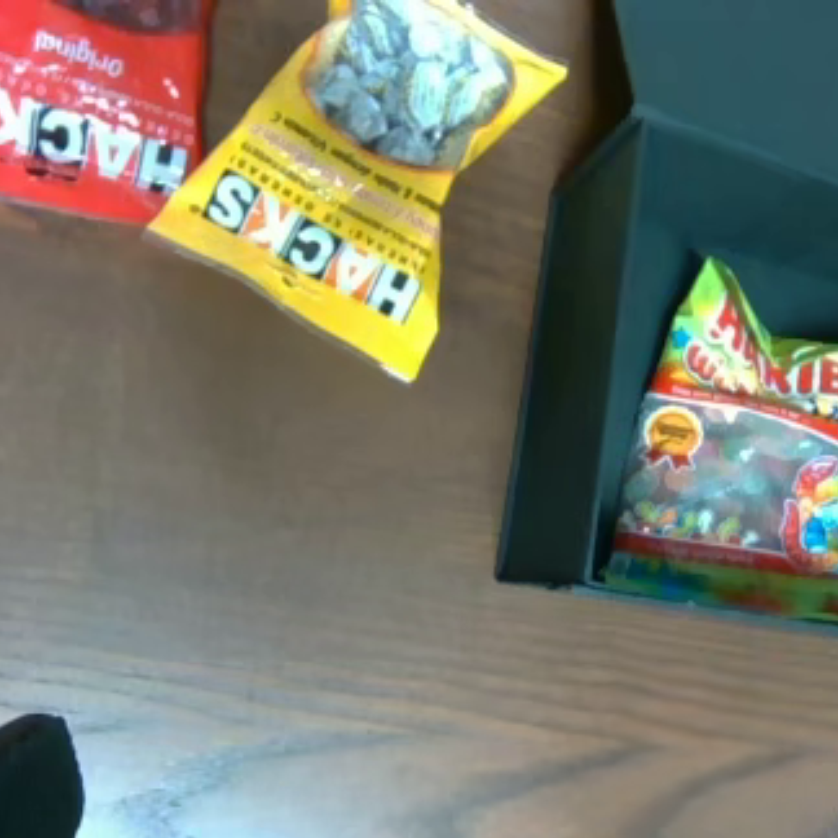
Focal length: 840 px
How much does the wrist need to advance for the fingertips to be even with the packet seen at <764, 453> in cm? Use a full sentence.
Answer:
In the gripper's forward direction, the gap from the tips to the packet seen at <764, 453> measures 27.0 cm.
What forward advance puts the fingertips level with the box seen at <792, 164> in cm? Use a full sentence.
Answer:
In the gripper's forward direction, the gap from the tips to the box measures 28.4 cm.
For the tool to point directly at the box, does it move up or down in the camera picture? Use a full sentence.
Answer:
In the wrist camera frame, the gripper points at the box by going up.
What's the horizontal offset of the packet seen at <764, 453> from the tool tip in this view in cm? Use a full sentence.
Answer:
To line the gripper up with the packet seen at <764, 453>, it needs to move 13.8 cm to the right.
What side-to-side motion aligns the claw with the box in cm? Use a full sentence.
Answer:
The sideways correction needed to align the end effector with the box is 13.5 cm to the right.
